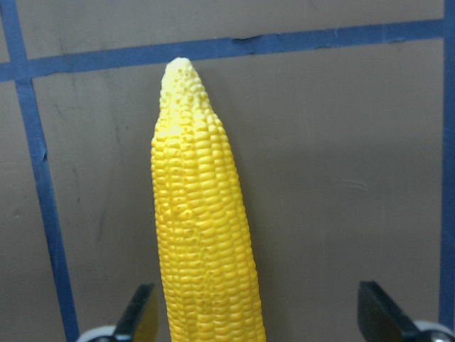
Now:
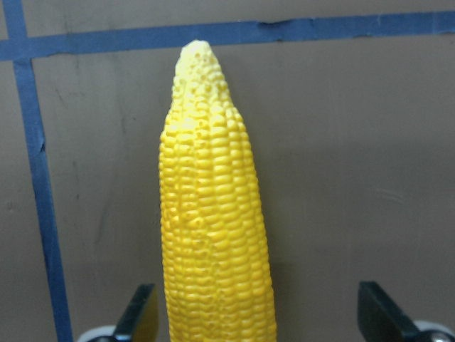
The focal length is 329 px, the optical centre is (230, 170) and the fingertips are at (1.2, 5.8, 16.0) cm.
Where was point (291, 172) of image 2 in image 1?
[268, 168]
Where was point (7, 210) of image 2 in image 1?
[13, 215]
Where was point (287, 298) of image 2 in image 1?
[270, 282]
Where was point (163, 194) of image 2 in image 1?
[156, 191]
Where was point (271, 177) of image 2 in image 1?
[250, 172]
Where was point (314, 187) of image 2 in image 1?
[288, 179]
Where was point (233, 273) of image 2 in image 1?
[220, 256]
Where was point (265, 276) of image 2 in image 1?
[248, 258]
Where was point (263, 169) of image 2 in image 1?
[242, 166]
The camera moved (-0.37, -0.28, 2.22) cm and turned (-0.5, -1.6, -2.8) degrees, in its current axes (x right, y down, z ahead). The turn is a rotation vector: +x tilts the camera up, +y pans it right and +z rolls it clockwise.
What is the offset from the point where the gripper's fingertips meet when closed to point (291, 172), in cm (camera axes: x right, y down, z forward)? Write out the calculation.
Match in image 1: (268, 168)
Lens distortion: small
Without the rotation = (268, 168) rotated by (0.5, 1.6, 2.8) degrees = (277, 167)
Parallax in x = 277 - 291 = -14 px
Pixels from centre = 277 - 230 = 47 px
Depth = (focal length * move right - pixels from centre * move ahead) / parallax = (329 * (-0.37) - 47 * 2.22) / (-14) = (-121.73 - 104.34) / (-14) = -226.07 / (-14) = 16.1 cm
Right of the camera = (x - centre x) * depth / focal length = (291 - 230) * 16.1 / 329 = 3.0 cm
Down from the camera = (y - centre y) * depth / focal length = (172 - 170) * 16.1 / 329 = 0.1 cm
From the fingertips = (right, down, depth) - fingertips = (3.0, 0.1, 16.1) - (1.2, 5.8, 16.0) = (1.8, -5.7, 0.1) cm
Is that point where the fingertips would close? no
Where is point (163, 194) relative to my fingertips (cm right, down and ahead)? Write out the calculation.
Match in image 1: (156, 191)
Lens distortion: small
Without the rotation = (156, 191) rotated by (0.5, 1.6, 2.8) degrees = (165, 185)
Parallax in y = 185 - 194 = -9 px, too small to triangulate
Estimated depth ~ 14.3 cm
Right of the camera = (x - centre x) * depth / focal length = (163 - 230) * 14.3 / 329 = -2.9 cm
Down from the camera = (y - centre y) * depth / focal length = (194 - 170) * 14.3 / 329 = 1.0 cm
From the fingertips = (right, down, depth) - fingertips = (-2.9, 1.0, 14.3) - (1.2, 5.8, 16.0) = (-4.1, -4.8, -1.7) cm
Is that point where the fingertips would close? no
